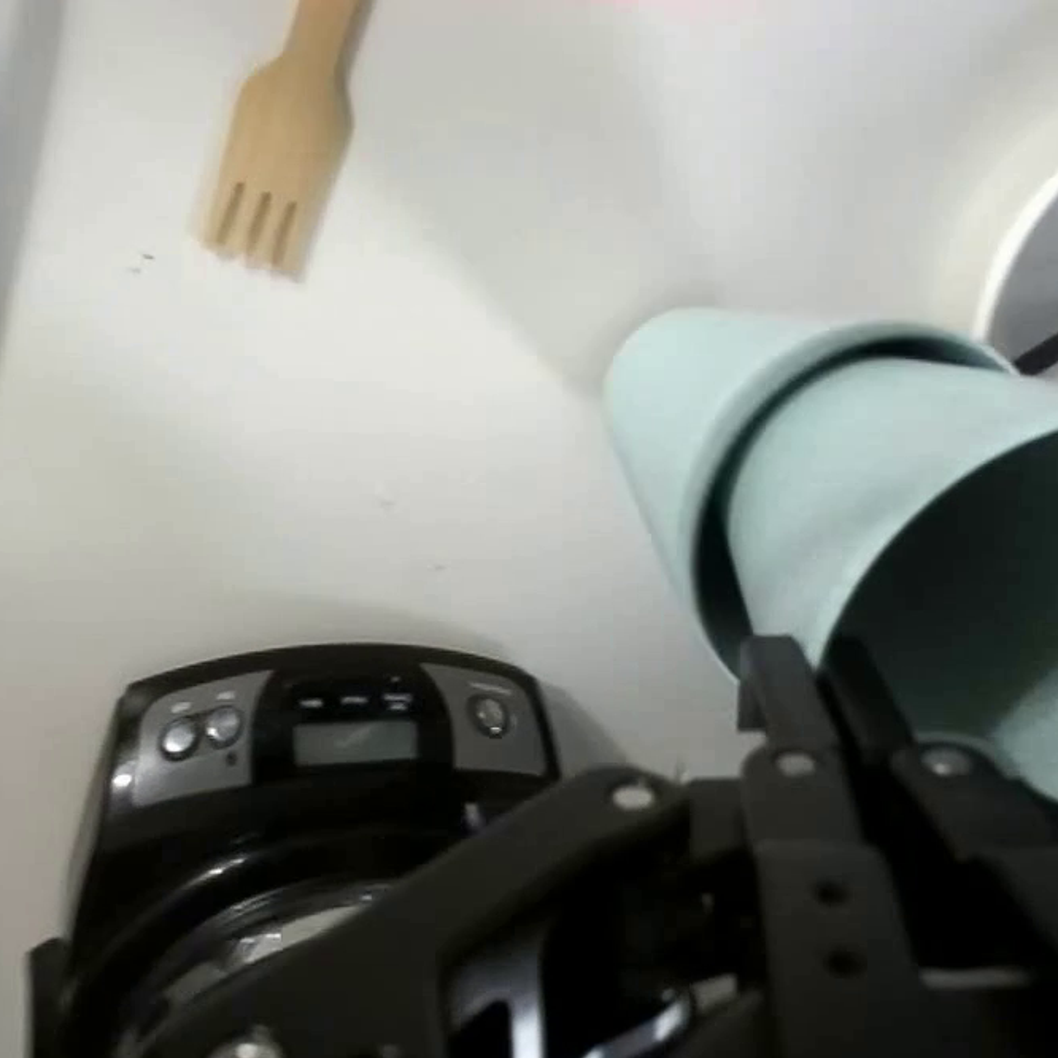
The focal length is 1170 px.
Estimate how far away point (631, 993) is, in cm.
12.3
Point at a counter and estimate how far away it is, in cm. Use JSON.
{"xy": [205, 509], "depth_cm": 34.7}
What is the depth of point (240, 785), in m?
0.336
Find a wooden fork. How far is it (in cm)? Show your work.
Location: (286, 143)
Opposite edges: (232, 107), (348, 145)
Size in the image = √((348 - 232)² + (145 - 107)²) = 122 px
Physical size ≈ 3.0 cm
Distance = focal length · physical size / size in the image = 1170 · 3.0 / 122 = 28.8 cm
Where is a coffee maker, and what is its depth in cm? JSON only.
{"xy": [332, 699], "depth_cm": 35.1}
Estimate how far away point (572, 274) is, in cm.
34.4
